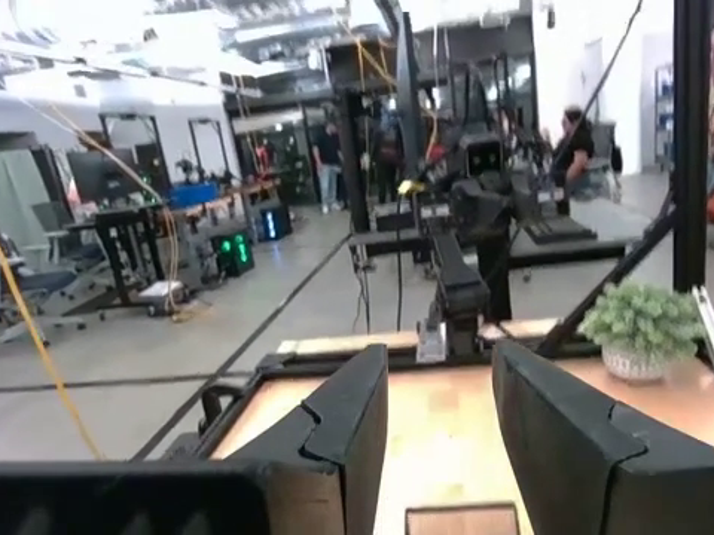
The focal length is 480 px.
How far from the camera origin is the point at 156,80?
5344 mm

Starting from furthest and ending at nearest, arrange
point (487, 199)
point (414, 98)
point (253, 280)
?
point (253, 280) > point (414, 98) > point (487, 199)

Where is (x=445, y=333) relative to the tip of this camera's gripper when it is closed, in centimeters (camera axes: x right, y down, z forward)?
(14.7, 10.2, 77.5)

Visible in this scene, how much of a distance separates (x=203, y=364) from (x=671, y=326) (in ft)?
9.671

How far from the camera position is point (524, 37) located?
4.870 meters

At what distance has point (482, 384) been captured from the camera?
751 mm

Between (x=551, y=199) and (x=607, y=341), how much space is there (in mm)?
254

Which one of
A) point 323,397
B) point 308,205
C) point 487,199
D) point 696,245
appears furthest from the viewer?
point 308,205

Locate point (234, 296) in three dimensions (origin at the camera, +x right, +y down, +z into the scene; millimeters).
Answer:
(-1130, 271, 4569)

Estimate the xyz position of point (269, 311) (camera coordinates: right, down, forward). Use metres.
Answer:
(-0.698, 0.357, 3.976)

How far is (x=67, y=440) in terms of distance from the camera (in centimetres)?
249.6

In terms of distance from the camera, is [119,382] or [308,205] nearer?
[119,382]

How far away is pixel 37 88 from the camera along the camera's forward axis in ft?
16.327

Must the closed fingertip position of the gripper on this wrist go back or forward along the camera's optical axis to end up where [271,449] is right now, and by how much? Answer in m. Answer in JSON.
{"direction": "back", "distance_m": 0.047}

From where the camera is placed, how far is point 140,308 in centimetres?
463.8

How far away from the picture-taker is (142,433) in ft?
8.068

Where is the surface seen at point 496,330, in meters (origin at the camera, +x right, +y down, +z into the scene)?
(0.267, 0.121, 0.903)

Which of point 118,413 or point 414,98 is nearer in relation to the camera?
point 414,98

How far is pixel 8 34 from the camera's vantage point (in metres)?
4.349

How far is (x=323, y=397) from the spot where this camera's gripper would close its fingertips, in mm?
40

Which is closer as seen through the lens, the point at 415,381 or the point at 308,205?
the point at 415,381

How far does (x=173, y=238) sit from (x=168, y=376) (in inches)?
72.11

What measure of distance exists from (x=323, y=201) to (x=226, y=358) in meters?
2.916

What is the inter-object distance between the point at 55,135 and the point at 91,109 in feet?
1.461

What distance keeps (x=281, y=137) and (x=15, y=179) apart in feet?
8.523

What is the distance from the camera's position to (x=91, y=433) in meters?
2.540

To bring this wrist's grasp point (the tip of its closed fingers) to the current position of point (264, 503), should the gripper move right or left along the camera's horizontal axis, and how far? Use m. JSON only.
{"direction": "left", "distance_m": 0.025}
